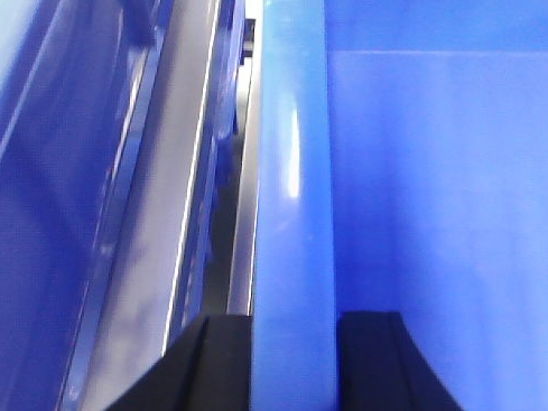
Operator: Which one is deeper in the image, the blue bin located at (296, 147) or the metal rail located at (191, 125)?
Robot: Probably the metal rail.
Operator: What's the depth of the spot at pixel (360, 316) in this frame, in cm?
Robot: Close to 10.1 centimeters.
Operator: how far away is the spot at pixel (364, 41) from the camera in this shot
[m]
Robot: Around 0.322 meters.
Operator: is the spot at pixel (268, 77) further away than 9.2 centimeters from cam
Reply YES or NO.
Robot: YES
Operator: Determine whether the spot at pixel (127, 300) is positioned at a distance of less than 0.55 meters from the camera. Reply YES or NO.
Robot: YES
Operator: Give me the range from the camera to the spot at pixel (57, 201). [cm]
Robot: 27.1 centimeters or so.
